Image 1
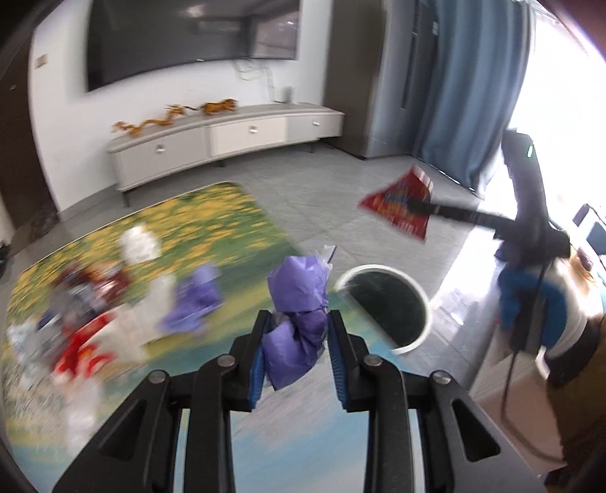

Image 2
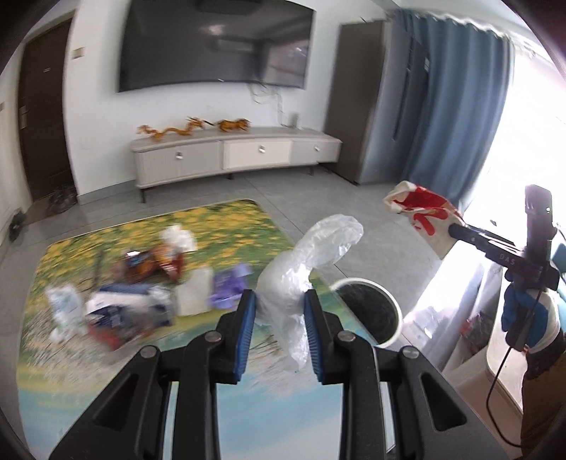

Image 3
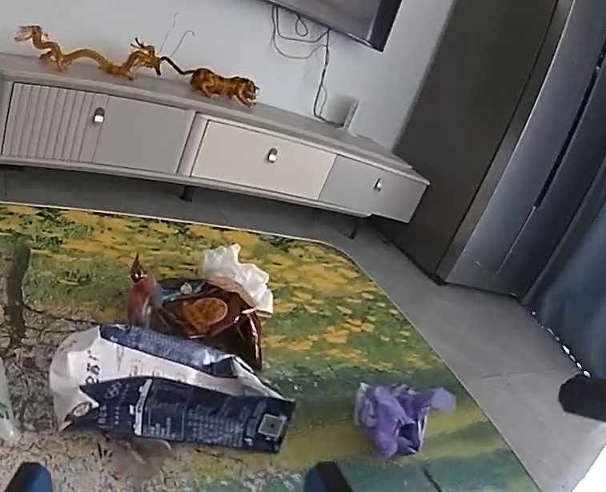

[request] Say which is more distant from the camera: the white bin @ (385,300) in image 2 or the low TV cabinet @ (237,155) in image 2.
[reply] the low TV cabinet
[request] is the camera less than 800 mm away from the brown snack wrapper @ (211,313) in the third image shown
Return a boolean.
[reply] true
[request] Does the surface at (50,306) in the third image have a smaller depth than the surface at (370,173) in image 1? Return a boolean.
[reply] true
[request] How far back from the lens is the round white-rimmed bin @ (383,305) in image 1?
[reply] 636 mm
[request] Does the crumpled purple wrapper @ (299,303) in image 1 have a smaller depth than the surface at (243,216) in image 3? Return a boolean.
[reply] true
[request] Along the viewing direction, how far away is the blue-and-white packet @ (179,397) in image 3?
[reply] 243 mm
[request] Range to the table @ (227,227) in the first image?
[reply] 344 mm
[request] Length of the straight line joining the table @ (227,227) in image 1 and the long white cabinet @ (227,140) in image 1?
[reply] 1300 mm
